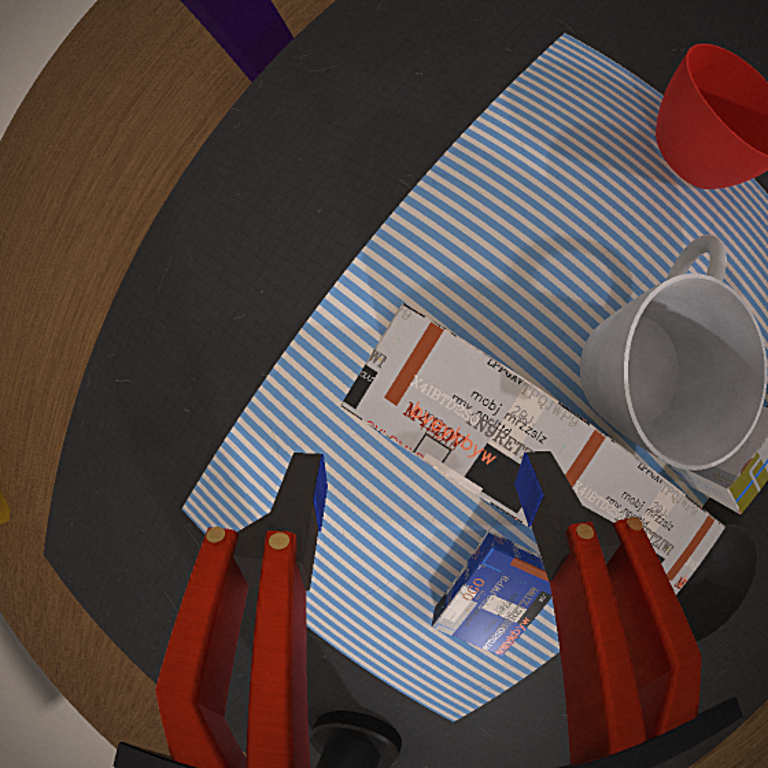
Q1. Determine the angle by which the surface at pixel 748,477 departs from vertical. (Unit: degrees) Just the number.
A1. 89

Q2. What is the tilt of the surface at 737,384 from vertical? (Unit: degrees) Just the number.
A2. 4

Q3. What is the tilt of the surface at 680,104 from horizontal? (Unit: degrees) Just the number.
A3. 88

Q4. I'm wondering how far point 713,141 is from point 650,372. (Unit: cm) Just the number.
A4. 16

